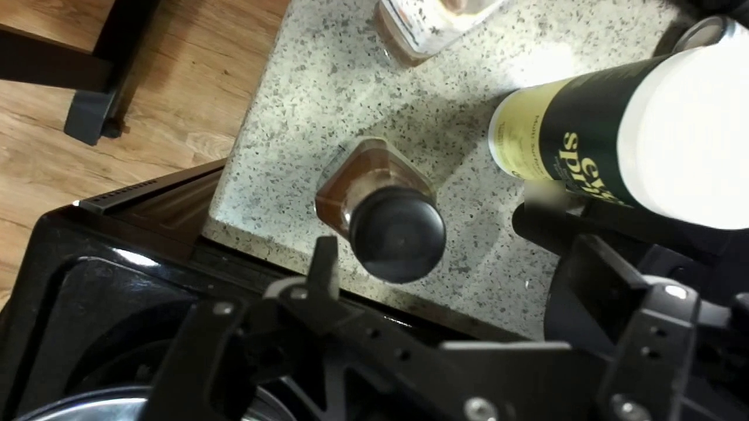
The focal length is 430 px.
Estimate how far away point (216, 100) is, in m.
1.15
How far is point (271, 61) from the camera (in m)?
0.36
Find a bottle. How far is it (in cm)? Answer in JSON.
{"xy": [375, 196], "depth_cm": 17.5}
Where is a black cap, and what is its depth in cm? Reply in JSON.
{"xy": [396, 227], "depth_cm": 17.1}
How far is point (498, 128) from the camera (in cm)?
36.0
